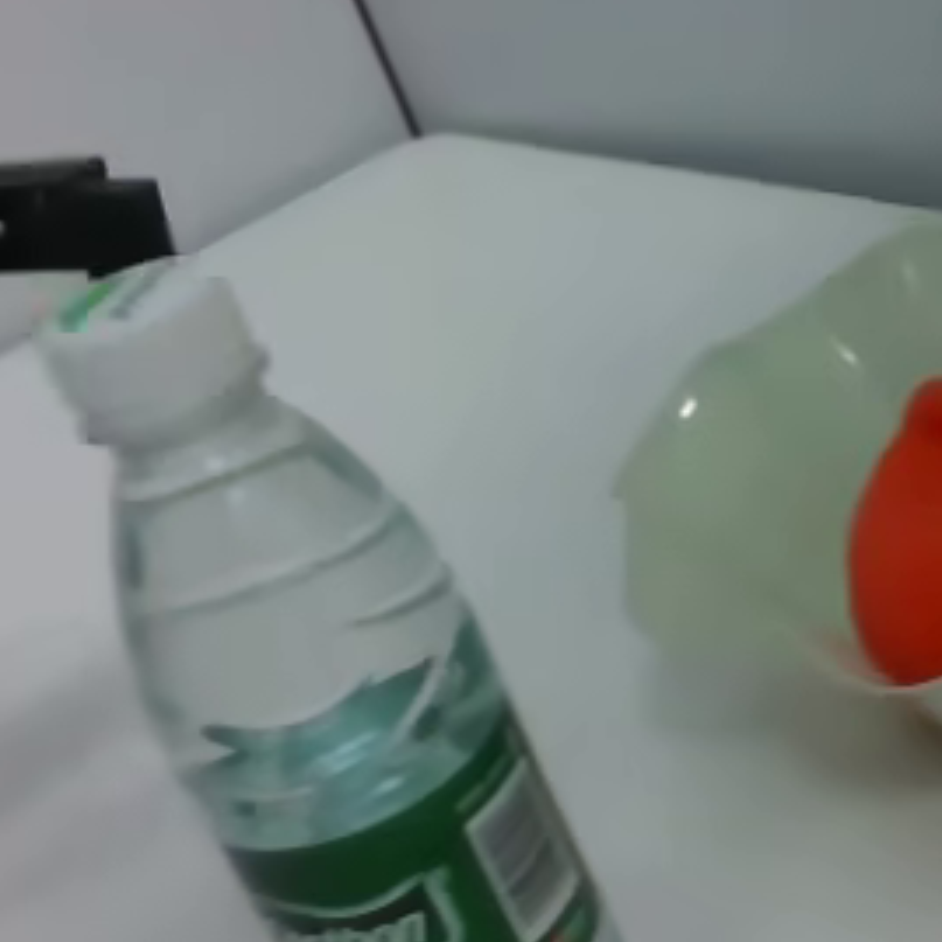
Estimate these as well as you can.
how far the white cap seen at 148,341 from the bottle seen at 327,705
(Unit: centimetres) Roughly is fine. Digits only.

7

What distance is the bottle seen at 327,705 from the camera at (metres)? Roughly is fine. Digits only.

0.37

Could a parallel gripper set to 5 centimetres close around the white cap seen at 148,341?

Yes.

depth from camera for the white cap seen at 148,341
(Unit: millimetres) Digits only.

349

